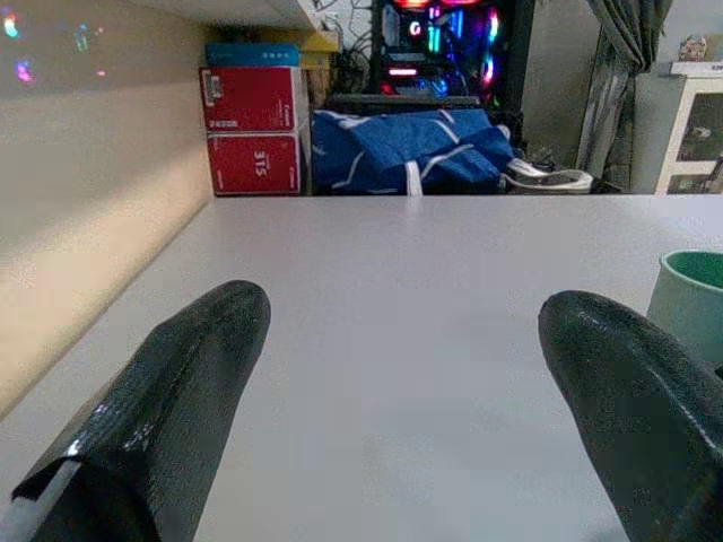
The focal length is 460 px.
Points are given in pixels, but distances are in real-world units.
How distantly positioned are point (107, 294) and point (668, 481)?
487mm

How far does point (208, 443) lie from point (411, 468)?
0.203 metres

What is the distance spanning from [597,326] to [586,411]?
0.018 m

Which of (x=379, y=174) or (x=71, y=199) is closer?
(x=71, y=199)

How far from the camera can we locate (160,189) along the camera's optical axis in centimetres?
59.7

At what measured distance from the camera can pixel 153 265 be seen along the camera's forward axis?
20.50 inches

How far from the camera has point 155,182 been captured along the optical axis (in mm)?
577

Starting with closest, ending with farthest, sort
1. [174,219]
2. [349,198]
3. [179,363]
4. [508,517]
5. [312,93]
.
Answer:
[179,363] → [508,517] → [174,219] → [349,198] → [312,93]

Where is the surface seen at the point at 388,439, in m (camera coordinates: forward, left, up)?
(0.274, -0.013, -0.101)

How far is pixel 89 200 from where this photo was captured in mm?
430

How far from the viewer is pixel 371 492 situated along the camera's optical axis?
9.42 inches

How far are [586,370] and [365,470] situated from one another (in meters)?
0.195

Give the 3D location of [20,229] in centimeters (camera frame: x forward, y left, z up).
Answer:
(33.5, 25.3, 3.0)

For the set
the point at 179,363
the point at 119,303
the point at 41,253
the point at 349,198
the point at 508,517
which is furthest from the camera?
the point at 349,198

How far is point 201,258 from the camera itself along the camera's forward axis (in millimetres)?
543

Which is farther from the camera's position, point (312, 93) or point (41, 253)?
point (312, 93)

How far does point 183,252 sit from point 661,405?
0.561 m

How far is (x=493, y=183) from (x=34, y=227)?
0.712 metres

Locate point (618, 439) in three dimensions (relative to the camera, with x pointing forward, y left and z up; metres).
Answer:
(0.078, -0.043, -0.029)

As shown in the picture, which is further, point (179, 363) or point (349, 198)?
point (349, 198)

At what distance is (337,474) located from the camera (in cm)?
25.0

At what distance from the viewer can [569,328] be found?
89 mm

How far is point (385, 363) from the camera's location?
347 mm
